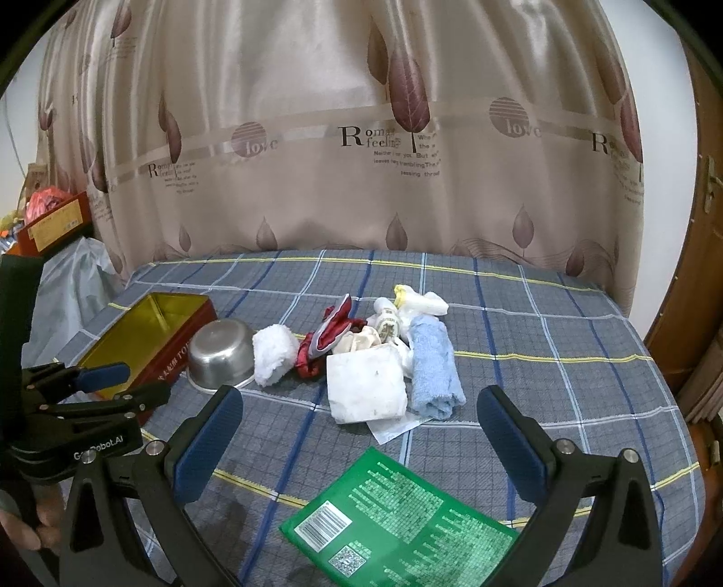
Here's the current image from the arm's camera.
> I need the actual distance from the white folded cloth at column 365, row 384 to the upturned steel bowl at column 222, row 352, not the on-screen one.
It's about 18.3 centimeters.
> How far is the fluffy white roll at column 273, row 355 from the green packet at column 397, row 519?
I get 20.9 centimeters.
> Can you tell if the fluffy white roll at column 273, row 355 is more than 10 centimeters away from the camera? Yes or no?
Yes.
> what is distance of the light blue towel at column 433, row 366 to the camera
The depth is 26.3 centimeters.
> Say which is nearer to the lens: the small bottle at column 387, row 325 or the green packet at column 397, row 519.
It's the green packet.
> I want to know how far the upturned steel bowl at column 222, row 352 is from the camera.
The camera is 30.8 centimeters from the upturned steel bowl at column 222, row 352.
